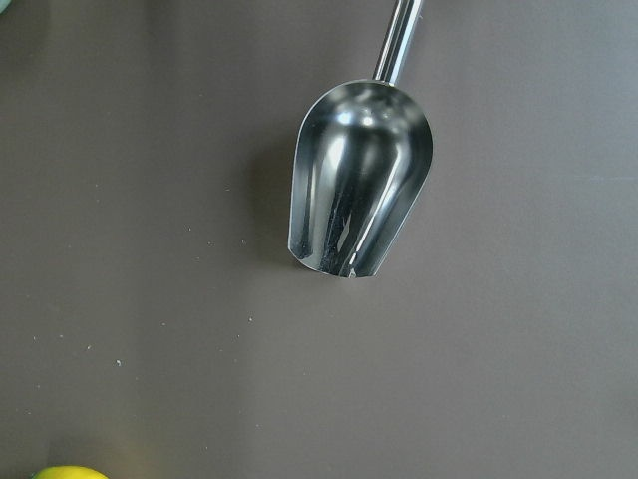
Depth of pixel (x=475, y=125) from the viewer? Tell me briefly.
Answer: 37.0cm or so.
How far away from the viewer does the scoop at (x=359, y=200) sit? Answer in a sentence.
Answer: I'd say 35.4cm.
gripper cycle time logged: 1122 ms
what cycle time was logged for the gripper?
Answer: 1122 ms
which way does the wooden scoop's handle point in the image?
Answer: towards the top, but it's shiny metal, not wood
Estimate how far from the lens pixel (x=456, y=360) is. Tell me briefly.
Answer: Approximately 37.7cm.
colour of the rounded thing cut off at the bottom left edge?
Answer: yellow
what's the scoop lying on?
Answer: a flat grey-brown surface
